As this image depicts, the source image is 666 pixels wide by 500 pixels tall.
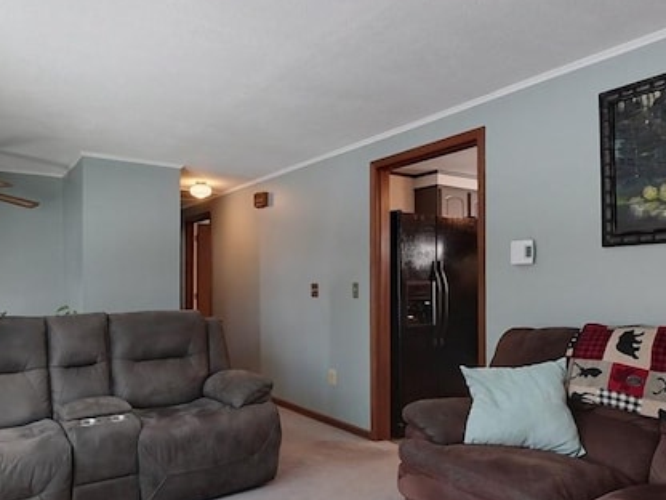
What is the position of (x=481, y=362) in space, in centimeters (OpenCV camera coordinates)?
(91, 70, 329)

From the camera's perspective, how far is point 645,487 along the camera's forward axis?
6.11ft

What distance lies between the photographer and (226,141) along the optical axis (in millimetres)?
4238

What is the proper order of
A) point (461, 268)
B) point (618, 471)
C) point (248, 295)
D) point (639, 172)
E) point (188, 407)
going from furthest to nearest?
1. point (248, 295)
2. point (461, 268)
3. point (188, 407)
4. point (639, 172)
5. point (618, 471)

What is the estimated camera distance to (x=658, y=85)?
255cm

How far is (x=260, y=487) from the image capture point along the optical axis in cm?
306

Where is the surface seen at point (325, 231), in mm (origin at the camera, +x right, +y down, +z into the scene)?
(-68, -153, 4681)

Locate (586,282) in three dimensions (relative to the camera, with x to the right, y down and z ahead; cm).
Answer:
(129, 17, 277)

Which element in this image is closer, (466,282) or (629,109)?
(629,109)

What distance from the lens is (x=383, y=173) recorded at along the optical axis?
4220 millimetres

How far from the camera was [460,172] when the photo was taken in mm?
4974

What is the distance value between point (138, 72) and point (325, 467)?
2.65 m

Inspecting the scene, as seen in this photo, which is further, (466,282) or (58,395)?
(466,282)

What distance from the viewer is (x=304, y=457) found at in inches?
143

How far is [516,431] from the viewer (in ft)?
7.24

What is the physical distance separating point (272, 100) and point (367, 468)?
2432mm

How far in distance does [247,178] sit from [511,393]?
12.9ft

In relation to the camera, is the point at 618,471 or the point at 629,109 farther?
the point at 629,109

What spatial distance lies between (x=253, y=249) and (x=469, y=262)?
7.50 feet

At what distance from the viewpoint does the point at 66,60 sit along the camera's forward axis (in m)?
2.71

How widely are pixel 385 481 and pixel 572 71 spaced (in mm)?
2537

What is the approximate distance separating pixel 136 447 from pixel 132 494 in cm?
24

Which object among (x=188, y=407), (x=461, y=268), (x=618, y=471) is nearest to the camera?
(x=618, y=471)
